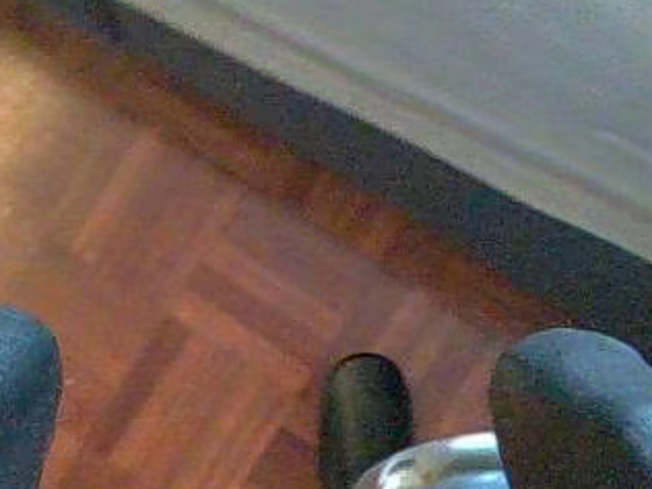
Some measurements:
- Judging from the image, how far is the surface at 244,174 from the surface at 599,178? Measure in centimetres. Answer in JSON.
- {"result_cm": 35.2}
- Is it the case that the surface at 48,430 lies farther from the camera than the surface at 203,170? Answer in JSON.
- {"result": false}
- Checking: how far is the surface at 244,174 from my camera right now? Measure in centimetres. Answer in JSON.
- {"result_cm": 68.0}
